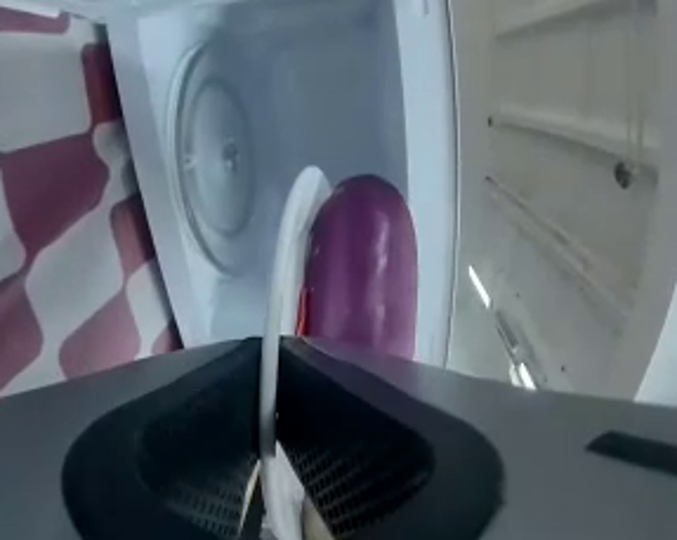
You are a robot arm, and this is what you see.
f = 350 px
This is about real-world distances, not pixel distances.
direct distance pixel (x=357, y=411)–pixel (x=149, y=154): 24 centimeters
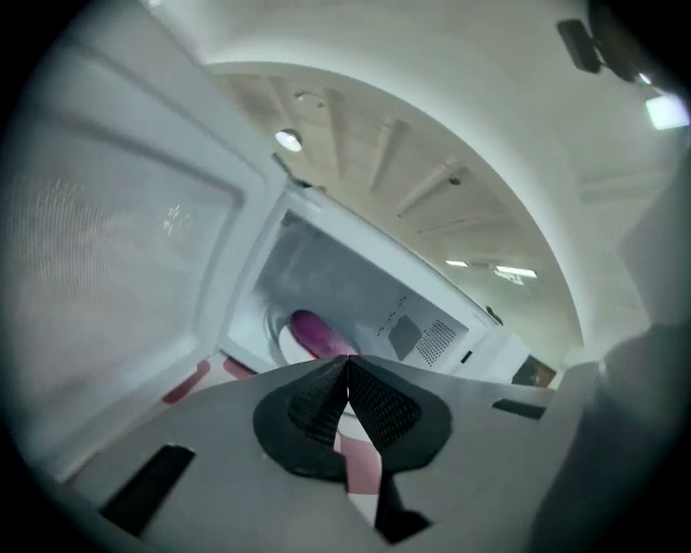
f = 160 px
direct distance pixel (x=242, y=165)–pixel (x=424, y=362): 32 centimeters
